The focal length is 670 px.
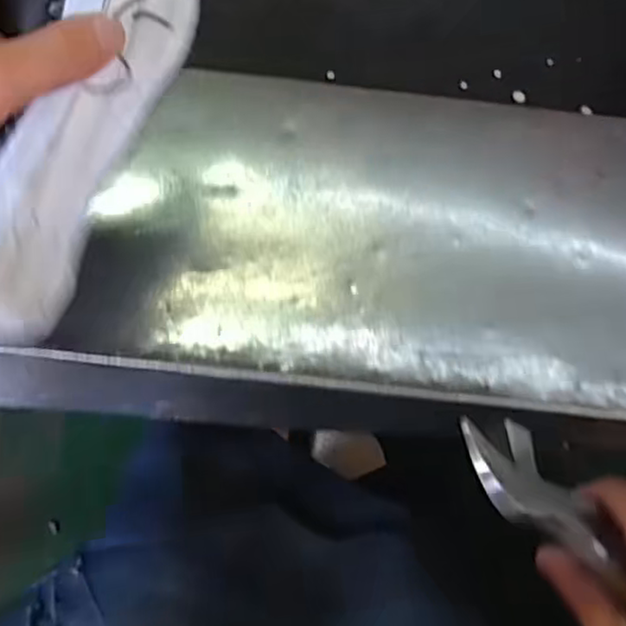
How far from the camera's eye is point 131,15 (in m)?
0.28

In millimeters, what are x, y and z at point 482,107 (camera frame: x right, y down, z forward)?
(125, -155, 484)

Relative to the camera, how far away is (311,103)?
0.47 meters

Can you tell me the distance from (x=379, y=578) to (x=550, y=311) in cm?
28.6

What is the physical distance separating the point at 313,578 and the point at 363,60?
0.44m

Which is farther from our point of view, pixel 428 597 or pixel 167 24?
pixel 428 597

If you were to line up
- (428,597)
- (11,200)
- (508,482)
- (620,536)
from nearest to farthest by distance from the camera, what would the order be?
(11,200) < (508,482) < (620,536) < (428,597)

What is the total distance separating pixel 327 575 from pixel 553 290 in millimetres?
314

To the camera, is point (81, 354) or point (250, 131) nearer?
point (81, 354)

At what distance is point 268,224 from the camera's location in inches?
17.58

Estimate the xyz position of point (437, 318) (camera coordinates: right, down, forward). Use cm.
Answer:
(7.8, 0.0, 43.7)

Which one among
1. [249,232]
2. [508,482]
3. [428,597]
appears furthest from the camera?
[428,597]

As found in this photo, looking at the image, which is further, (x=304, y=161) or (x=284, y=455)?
(x=284, y=455)

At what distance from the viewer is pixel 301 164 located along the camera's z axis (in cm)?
45.9

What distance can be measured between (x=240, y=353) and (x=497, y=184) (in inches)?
8.35

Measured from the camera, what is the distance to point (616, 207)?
0.47 m

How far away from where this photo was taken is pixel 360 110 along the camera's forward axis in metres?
0.47

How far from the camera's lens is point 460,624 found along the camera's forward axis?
0.58 m

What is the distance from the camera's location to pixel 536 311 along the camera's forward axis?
1.445 feet

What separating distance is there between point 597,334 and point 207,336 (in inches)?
9.64

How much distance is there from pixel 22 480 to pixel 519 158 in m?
0.95

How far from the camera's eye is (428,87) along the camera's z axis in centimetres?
55.4

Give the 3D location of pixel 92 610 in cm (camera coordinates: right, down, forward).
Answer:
(-16.1, 20.9, 51.4)
